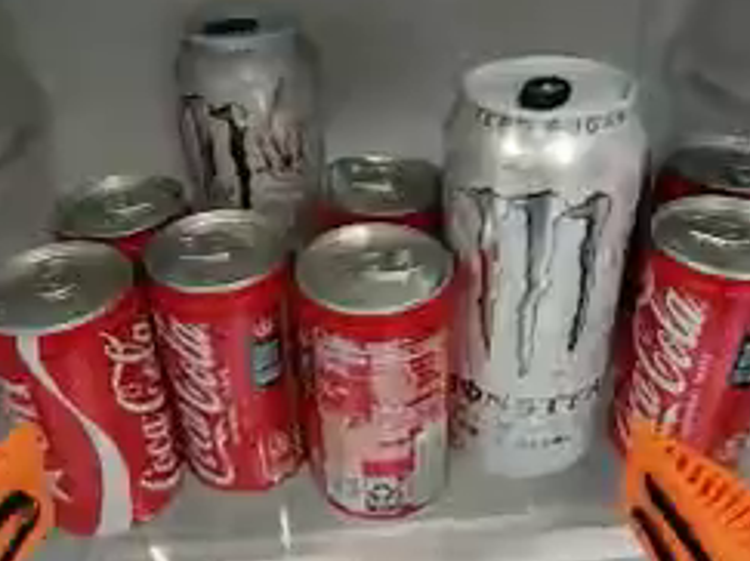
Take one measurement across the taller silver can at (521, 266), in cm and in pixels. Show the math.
Physical span ≈ 5.4 cm
Edges: (458, 266), (621, 266)
Apparent span = 621 - 458 = 163 px
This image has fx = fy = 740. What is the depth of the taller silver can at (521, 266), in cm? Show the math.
Distance from the camera = focal length × physical span / apparent span = 740 × 5.4 / 163 = 24.5 cm
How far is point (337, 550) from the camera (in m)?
0.27
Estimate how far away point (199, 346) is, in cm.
25.5
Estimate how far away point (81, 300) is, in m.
0.24
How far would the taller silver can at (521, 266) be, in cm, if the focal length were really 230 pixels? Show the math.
Distance from the camera = focal length × physical span / apparent span = 230 × 5.4 / 163 = 7.6 cm
